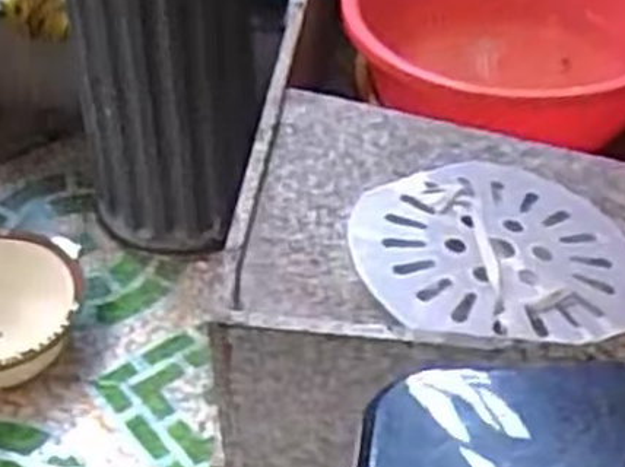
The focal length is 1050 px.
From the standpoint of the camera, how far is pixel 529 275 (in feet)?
2.805

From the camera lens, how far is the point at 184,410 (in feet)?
5.887

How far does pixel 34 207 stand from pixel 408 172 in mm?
1421

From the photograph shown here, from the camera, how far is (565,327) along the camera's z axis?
81.6 centimetres

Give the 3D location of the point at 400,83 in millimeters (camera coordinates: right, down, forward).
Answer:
(100, -169, 1195)

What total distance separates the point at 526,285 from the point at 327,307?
0.164 m

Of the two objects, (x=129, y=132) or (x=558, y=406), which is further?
(x=129, y=132)

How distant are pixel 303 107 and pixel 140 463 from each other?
0.879 m

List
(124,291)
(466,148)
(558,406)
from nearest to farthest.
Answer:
1. (558,406)
2. (466,148)
3. (124,291)

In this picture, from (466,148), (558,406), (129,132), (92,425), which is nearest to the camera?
(558,406)

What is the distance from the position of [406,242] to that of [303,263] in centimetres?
8.9

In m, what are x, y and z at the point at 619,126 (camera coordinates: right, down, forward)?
(0.332, -0.116, 1.159)

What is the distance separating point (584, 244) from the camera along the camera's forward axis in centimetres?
89.8

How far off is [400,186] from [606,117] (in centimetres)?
34.6

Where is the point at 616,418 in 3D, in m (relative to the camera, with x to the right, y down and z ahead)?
(0.186, 0.113, 0.661)

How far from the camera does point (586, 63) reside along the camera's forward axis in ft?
4.224

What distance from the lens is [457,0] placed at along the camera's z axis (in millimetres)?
1426

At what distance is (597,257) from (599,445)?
0.273 meters

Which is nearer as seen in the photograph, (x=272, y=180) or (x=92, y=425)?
(x=272, y=180)

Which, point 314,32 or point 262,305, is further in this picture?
point 314,32

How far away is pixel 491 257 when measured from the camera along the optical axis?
86.2 cm

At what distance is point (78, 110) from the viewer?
2317mm

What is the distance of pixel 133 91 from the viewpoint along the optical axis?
7.411ft
